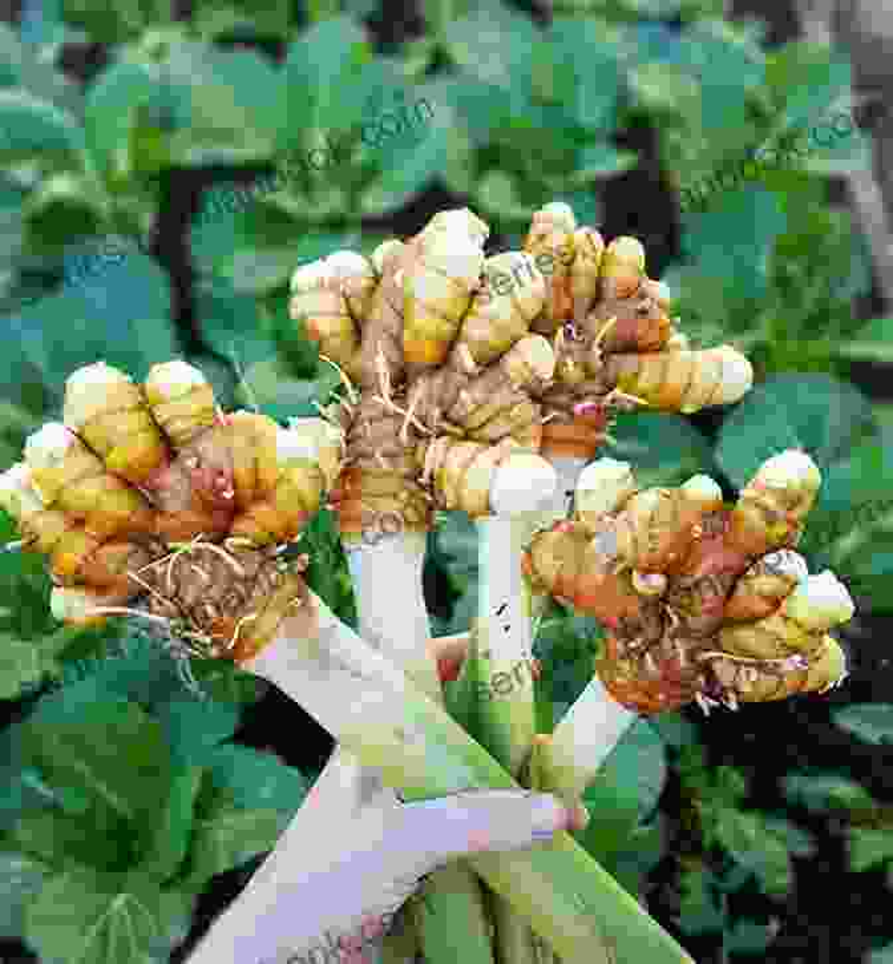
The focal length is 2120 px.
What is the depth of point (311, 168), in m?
1.610
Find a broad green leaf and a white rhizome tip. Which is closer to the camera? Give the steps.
Broad green leaf: at (99, 325), depth ≈ 136.4 cm
White rhizome tip: at (820, 602), depth ≈ 77.0 cm
Comparison: 77.0 < 136.4
Answer: white rhizome tip
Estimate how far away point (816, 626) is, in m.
0.774
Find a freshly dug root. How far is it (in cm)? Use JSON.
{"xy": [698, 587], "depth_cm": 78.8}
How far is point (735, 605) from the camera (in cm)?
78.5
